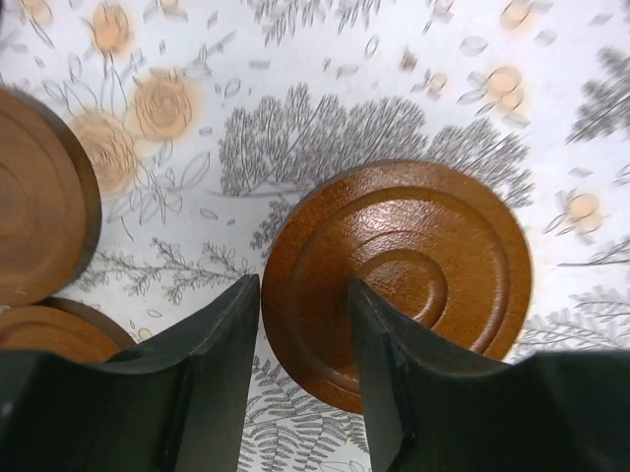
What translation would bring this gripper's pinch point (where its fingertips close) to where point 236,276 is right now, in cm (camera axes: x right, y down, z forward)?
(-3.2, 0.0, 3.6)

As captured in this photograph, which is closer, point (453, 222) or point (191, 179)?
point (453, 222)

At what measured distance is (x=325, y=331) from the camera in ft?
0.529

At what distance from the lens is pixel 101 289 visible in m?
0.199

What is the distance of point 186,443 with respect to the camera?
65 mm

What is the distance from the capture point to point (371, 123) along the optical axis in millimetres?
159

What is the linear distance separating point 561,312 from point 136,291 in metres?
0.200

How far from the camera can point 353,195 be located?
0.490 feet

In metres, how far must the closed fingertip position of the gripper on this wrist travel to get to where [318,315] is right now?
0.018

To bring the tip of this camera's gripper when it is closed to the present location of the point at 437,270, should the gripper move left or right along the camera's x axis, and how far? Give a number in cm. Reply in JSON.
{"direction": "right", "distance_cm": 5.4}

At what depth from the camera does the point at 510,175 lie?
15.5 cm

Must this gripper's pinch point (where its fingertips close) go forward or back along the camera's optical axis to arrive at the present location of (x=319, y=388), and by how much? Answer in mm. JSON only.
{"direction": "forward", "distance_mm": 19}

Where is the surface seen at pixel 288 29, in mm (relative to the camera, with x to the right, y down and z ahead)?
(-7, -84, 155)

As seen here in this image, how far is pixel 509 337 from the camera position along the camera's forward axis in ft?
0.524

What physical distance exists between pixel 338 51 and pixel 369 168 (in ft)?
0.164

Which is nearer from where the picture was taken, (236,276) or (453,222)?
(453,222)

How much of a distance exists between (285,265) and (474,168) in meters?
0.087

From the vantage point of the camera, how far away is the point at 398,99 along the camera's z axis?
0.508ft

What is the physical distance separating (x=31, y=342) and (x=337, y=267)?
18.2cm

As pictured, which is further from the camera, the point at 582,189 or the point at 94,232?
the point at 94,232

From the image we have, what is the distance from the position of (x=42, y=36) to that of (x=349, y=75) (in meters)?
0.138

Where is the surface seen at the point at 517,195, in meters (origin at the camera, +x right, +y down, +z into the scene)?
(0.086, -0.018, 0.157)

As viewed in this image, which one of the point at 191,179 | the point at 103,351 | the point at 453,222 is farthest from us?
the point at 103,351

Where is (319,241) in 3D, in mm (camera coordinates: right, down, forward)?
(5, 1, 155)

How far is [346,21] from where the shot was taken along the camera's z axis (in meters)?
0.151

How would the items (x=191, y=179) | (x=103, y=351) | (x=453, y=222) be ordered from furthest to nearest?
(x=103, y=351) → (x=191, y=179) → (x=453, y=222)

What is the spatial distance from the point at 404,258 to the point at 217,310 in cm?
8.2
